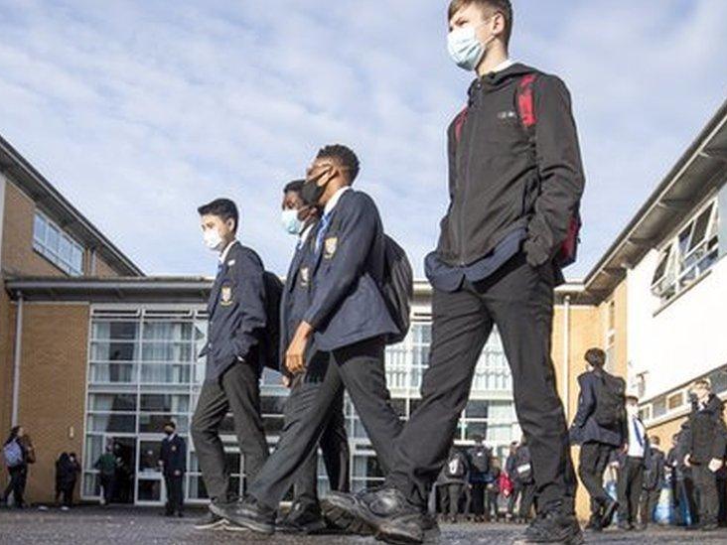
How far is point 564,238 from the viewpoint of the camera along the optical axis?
4.81 metres

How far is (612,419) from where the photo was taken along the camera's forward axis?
41.6ft

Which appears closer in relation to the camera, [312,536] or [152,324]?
[312,536]

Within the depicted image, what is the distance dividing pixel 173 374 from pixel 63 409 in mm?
3223

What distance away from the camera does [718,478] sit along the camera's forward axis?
18.5 metres

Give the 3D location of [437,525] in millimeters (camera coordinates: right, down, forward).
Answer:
(336, 1149, 5786)

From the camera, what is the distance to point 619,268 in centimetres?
3249

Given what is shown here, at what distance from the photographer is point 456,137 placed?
5.41 metres

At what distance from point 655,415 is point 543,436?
23.7 m

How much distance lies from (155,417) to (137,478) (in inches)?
71.4

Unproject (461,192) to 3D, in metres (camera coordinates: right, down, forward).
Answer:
(0.40, -0.33, 5.19)

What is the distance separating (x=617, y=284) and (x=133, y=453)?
14483 millimetres

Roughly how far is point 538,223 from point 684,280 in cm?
2204

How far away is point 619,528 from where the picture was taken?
15.3 meters

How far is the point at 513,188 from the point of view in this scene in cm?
502

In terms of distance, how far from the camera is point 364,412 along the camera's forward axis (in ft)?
20.4

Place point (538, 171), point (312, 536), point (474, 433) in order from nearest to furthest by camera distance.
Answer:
point (538, 171), point (312, 536), point (474, 433)

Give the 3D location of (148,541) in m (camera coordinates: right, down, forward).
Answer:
(-0.92, 1.16, 5.51)

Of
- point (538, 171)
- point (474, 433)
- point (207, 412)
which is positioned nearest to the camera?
point (538, 171)

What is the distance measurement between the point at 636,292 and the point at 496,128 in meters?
26.4

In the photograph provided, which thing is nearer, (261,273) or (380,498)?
(380,498)

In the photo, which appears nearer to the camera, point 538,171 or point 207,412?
point 538,171

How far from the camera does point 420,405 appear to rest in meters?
5.25
